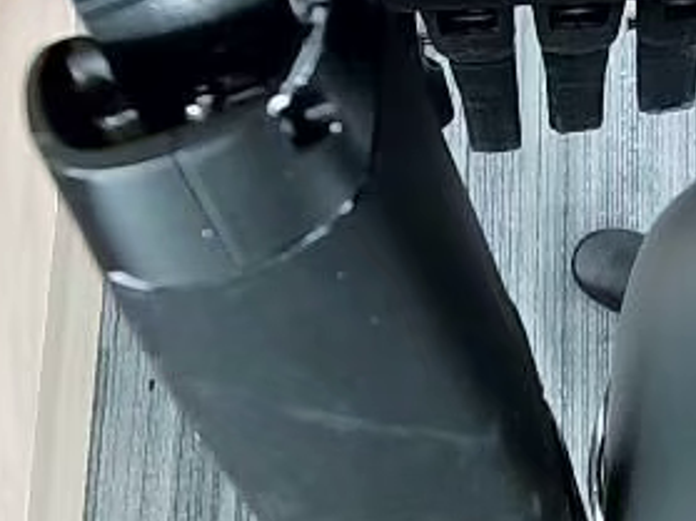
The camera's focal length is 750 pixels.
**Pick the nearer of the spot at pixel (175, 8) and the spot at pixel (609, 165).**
spot at pixel (175, 8)

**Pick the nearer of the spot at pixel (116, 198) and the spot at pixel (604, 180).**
spot at pixel (116, 198)

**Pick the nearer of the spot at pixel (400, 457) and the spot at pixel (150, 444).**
spot at pixel (400, 457)

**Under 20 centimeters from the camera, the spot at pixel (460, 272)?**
Yep

